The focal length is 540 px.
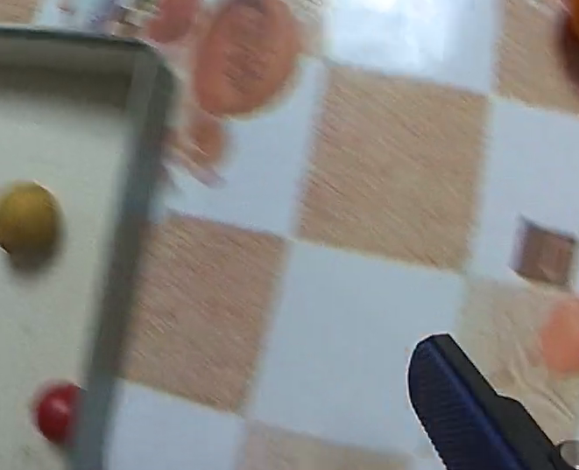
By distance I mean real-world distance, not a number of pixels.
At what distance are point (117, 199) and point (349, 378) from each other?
9.7 centimetres

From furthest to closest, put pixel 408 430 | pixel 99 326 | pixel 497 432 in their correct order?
1. pixel 408 430
2. pixel 99 326
3. pixel 497 432

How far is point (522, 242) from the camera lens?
0.180 m

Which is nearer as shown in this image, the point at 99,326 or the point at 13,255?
the point at 99,326

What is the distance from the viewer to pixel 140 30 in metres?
0.195

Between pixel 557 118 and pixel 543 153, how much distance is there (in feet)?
0.050

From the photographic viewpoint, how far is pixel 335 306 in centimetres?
18.3

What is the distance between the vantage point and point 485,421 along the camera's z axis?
8.6 centimetres

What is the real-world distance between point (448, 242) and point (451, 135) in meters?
0.037

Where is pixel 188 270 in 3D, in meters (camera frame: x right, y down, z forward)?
(-0.035, 0.012, 0.187)

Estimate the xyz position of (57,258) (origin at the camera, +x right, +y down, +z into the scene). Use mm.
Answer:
(-85, 10, 187)

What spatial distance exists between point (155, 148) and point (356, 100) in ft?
0.239

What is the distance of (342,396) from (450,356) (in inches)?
3.22

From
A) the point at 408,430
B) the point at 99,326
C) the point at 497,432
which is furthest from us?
the point at 408,430

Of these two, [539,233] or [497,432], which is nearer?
[497,432]

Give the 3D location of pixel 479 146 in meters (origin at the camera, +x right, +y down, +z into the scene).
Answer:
(0.069, -0.030, 0.183)

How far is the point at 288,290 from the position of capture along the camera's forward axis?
18.4cm

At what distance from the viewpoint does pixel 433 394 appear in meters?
0.108

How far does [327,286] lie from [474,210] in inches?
2.28

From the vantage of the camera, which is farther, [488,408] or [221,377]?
[221,377]

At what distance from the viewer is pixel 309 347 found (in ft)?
0.598

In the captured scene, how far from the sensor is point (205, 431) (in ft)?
0.599

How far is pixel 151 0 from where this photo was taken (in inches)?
7.72
